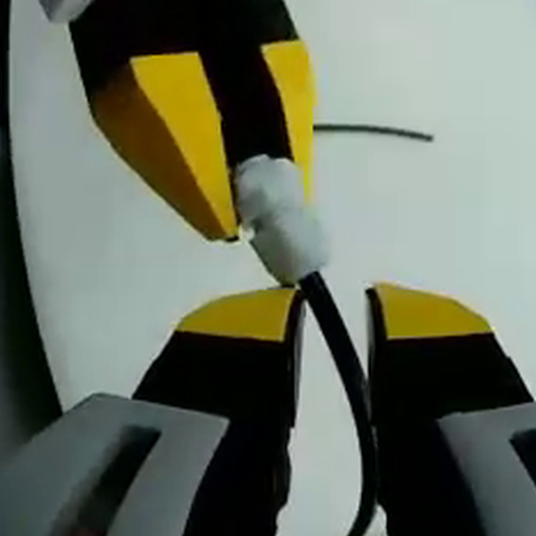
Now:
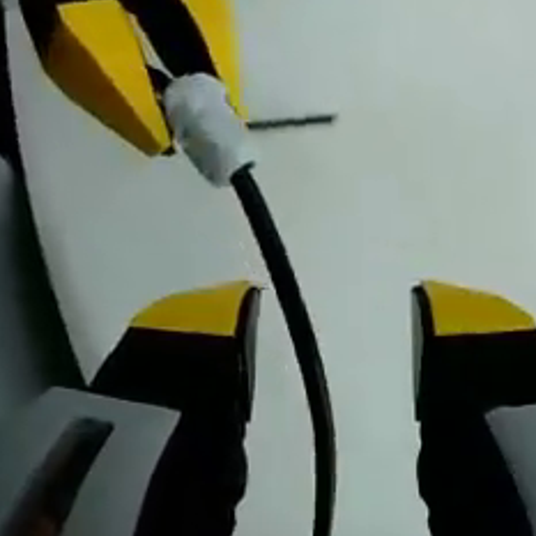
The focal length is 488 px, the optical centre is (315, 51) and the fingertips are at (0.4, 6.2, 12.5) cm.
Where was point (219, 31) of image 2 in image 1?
[300, 104]
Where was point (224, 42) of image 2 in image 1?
[302, 117]
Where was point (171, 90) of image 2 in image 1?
[247, 173]
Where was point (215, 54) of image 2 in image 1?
[292, 130]
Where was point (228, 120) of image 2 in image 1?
[303, 214]
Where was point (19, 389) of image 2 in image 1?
out of view
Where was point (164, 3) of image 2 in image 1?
[245, 62]
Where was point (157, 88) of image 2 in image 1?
[230, 165]
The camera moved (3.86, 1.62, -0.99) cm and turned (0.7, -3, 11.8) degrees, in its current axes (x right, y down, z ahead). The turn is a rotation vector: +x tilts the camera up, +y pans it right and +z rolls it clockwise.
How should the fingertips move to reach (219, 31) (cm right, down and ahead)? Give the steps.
Match in image 1: (300, 104)
Lens distortion: small
Corrected for the turn = (300, 104) rotated by (-0.7, 3, -11.8) degrees = (337, 109)
Disparity in x = 337 - 219 = 118 px
Pixels from centre = 337 - 315 = 22 px
Depth = (focal length · move right - pixels from centre · move ahead) / disparity = (488 · 3.86 - 22 · (-0.99)) / 118 = (1883.68 - (-21.78)) / 118 = 1905.46 / 118 = 16.1 cm
Right of the camera = (x - centre x) · depth / focal length = (219 - 315) · 16.1 / 488 = -3.2 cm
Down from the camera = (y - centre y) · depth / focal length = (31 - 51) · 16.1 / 488 = -0.7 cm
From the fingertips = (right, down, depth) - fingertips = (-3.2, -0.7, 16.1) - (0.4, 6.2, 12.5) = (-3.6, -6.9, 3.6) cm
Between the fingers? no
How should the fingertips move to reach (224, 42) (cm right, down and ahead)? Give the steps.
Match in image 1: (302, 117)
Lens distortion: small
Corrected for the turn = (302, 117) rotated by (-0.7, 3, -11.8) degrees = (342, 122)
Disparity in x = 342 - 224 = 118 px
Pixels from centre = 342 - 315 = 27 px
Depth = (focal length · move right - pixels from centre · move ahead) / disparity = (488 · 3.86 - 27 · (-0.99)) / 118 = (1883.68 - (-26.73)) / 118 = 1910.41 / 118 = 16.2 cm
Right of the camera = (x - centre x) · depth / focal length = (224 - 315) · 16.2 / 488 = -3.0 cm
Down from the camera = (y - centre y) · depth / focal length = (42 - 51) · 16.2 / 488 = -0.3 cm
From the fingertips = (right, down, depth) - fingertips = (-3.0, -0.3, 16.2) - (0.4, 6.2, 12.5) = (-3.4, -6.5, 3.7) cm
Between the fingers? no
